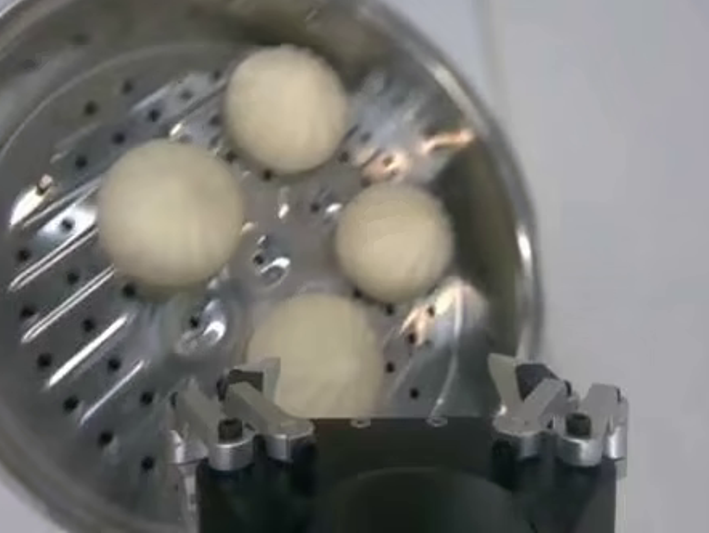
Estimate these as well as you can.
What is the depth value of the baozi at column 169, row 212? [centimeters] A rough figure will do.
25
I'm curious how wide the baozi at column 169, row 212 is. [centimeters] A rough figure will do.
7
